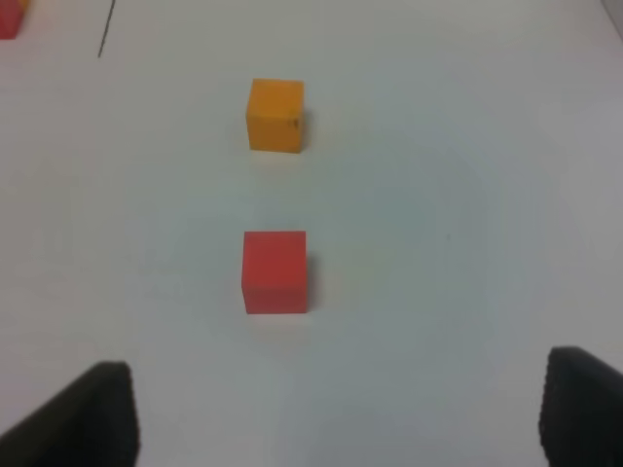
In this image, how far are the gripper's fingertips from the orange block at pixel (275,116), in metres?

0.348 m.

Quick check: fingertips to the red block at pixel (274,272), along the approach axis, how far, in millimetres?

231 mm.

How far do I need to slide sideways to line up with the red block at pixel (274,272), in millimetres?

20 mm to the left.

